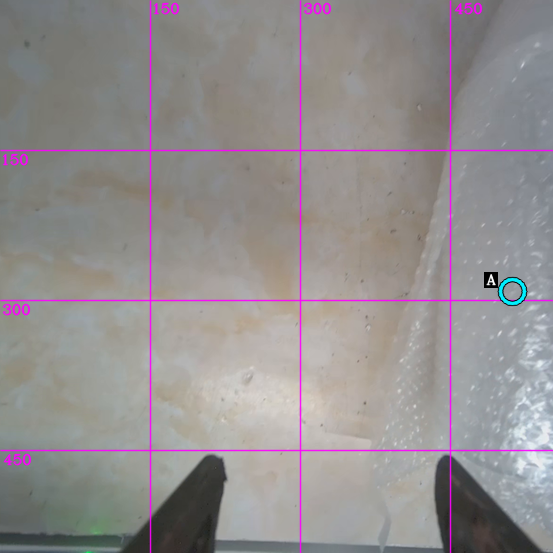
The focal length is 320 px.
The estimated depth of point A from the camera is 16 cm.
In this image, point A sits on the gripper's right.
